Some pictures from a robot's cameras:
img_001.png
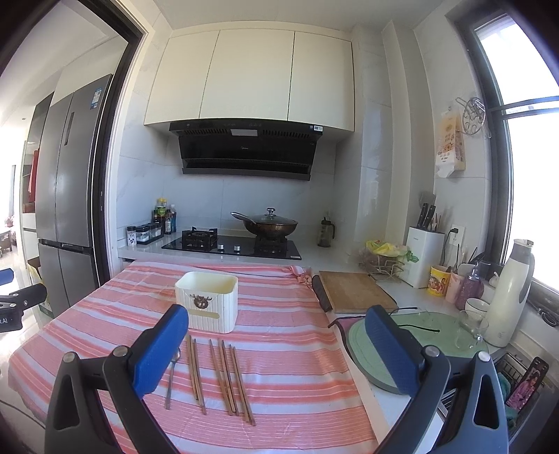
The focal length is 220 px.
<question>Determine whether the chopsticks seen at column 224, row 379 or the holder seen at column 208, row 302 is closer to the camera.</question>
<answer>the chopsticks</answer>
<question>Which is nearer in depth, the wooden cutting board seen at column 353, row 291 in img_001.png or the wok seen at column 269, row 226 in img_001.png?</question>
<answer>the wooden cutting board</answer>
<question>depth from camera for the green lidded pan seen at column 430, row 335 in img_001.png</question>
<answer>401 millimetres</answer>
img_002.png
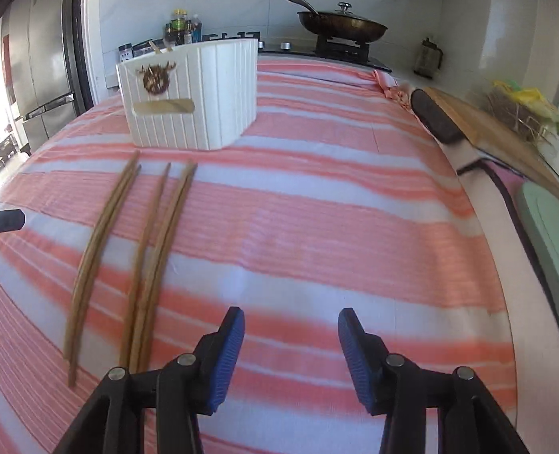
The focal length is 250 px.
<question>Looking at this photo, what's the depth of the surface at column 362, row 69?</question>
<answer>511 millimetres</answer>
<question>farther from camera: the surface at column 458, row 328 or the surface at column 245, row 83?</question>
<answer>the surface at column 245, row 83</answer>
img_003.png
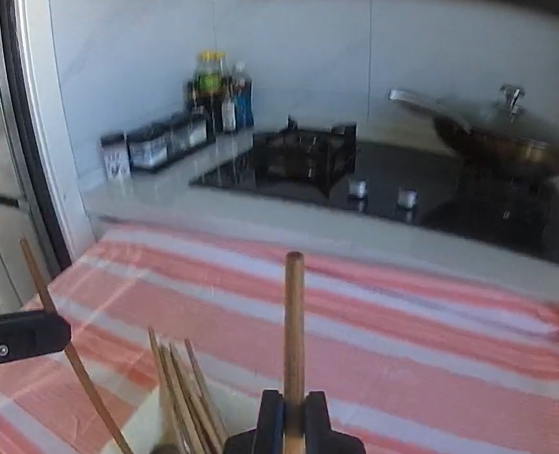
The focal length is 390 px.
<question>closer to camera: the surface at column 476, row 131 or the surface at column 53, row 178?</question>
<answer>the surface at column 476, row 131</answer>
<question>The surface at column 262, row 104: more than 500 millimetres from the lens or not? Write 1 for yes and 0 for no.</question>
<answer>1</answer>
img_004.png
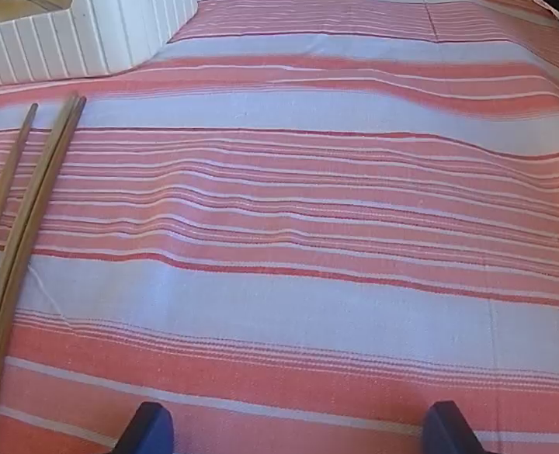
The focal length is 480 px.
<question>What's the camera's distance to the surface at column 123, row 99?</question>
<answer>243 millimetres</answer>
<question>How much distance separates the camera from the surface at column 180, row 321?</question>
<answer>142 millimetres</answer>
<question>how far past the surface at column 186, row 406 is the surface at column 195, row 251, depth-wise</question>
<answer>40 millimetres</answer>
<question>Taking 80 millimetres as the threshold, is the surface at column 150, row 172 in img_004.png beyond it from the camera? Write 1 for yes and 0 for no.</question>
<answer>1</answer>
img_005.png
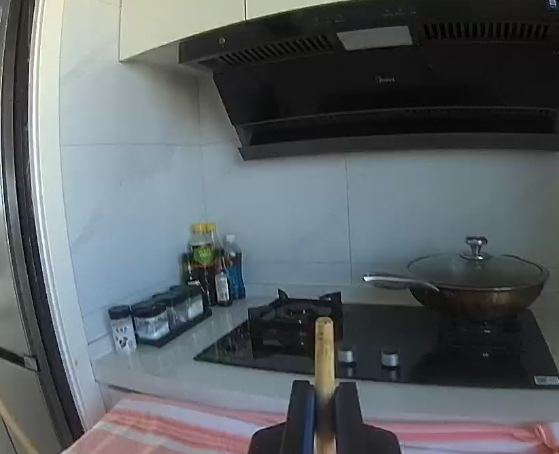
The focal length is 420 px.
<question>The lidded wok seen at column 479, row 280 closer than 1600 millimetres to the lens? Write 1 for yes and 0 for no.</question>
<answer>1</answer>
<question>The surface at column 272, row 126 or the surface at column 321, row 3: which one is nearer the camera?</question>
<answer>the surface at column 321, row 3</answer>
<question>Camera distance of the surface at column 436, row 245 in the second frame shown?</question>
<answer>179 millimetres</answer>
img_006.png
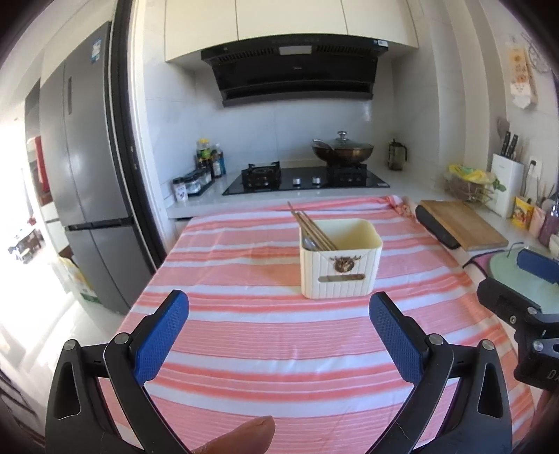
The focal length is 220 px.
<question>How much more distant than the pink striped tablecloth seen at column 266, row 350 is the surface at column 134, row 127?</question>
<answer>298 millimetres</answer>
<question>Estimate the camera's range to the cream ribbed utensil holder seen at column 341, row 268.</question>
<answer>390 millimetres</answer>
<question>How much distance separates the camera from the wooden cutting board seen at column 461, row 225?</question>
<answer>478 millimetres</answer>
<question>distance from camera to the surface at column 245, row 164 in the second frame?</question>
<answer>250 millimetres</answer>
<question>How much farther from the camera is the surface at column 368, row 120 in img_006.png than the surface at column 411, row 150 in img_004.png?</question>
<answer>949 millimetres</answer>
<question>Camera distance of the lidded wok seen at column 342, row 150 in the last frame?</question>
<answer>882 millimetres</answer>
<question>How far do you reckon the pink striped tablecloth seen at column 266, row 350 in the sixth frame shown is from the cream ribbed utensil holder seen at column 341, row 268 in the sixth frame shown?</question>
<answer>205 millimetres</answer>
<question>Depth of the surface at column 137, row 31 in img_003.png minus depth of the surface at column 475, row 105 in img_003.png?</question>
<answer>206 millimetres</answer>
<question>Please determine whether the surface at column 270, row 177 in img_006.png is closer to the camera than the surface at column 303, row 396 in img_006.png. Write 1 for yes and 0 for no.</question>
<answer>0</answer>
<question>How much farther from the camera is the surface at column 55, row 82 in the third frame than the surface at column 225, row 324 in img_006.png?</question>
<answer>287 millimetres</answer>
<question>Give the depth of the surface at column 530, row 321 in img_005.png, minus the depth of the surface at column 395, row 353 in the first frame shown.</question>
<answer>794 millimetres</answer>
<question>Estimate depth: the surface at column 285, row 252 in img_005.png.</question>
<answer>1296 millimetres</answer>
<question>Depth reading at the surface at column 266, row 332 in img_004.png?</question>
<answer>137 millimetres</answer>
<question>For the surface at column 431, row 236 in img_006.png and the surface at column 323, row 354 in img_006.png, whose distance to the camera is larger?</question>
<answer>the surface at column 431, row 236 in img_006.png</answer>
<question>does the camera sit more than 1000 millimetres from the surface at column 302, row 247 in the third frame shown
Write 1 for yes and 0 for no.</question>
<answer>0</answer>
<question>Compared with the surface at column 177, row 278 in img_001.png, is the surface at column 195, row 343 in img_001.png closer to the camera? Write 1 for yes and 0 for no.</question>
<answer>1</answer>
